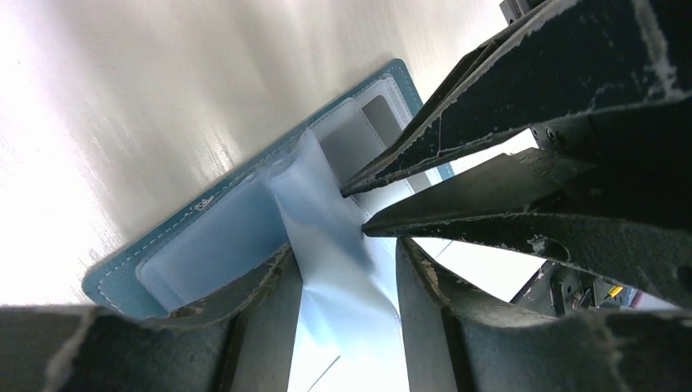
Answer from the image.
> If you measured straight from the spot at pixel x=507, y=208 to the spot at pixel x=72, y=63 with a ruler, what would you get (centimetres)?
13.5
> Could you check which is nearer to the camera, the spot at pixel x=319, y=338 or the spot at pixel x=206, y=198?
spot at pixel x=206, y=198
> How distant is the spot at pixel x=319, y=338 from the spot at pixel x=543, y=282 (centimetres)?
20.3
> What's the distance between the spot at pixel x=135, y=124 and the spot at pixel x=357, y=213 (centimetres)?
9.3
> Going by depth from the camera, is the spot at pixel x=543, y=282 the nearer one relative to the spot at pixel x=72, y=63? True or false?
False.
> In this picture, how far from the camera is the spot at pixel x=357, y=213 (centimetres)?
16.2
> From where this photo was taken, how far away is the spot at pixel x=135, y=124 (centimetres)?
11.6
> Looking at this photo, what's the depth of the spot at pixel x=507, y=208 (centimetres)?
9.8
